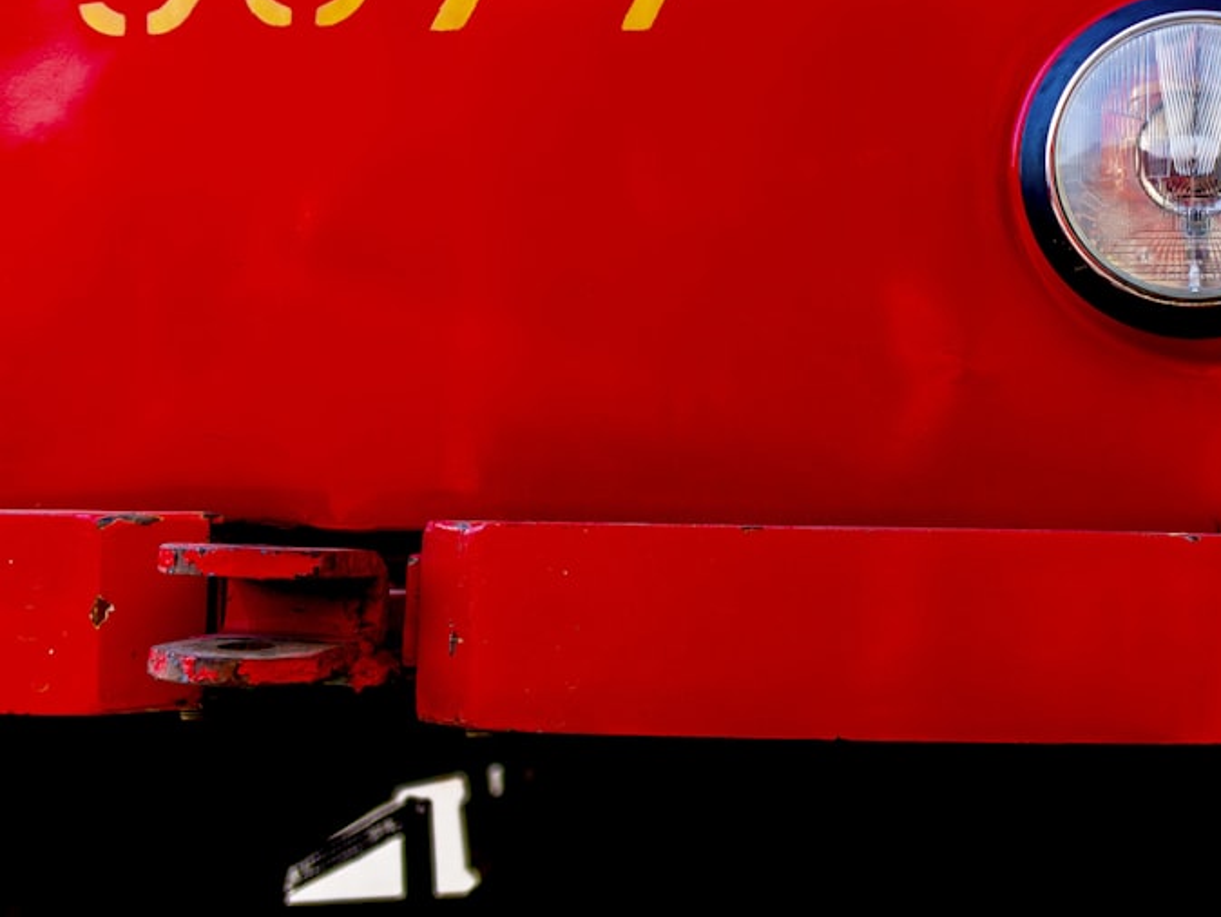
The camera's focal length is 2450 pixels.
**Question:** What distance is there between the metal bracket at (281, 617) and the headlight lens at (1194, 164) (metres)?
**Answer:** About 0.60 meters, straight-line.

